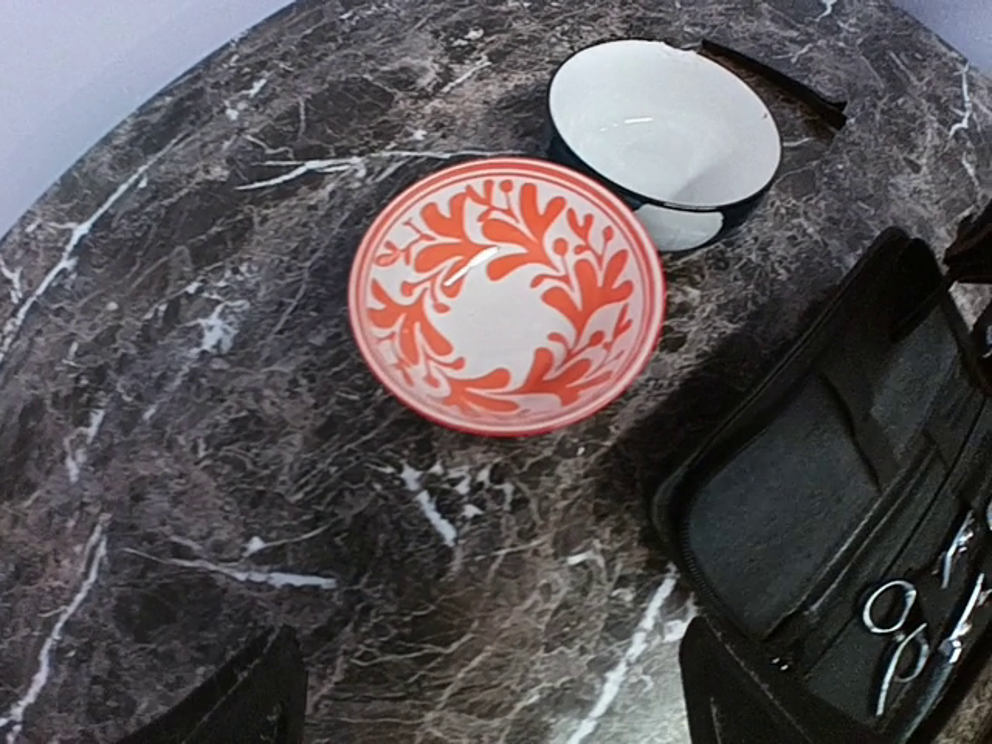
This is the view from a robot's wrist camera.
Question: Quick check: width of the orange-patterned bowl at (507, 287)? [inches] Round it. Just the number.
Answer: 4

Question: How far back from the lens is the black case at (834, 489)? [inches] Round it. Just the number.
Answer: 8

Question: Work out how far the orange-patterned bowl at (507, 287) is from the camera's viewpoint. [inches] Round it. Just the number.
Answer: 9

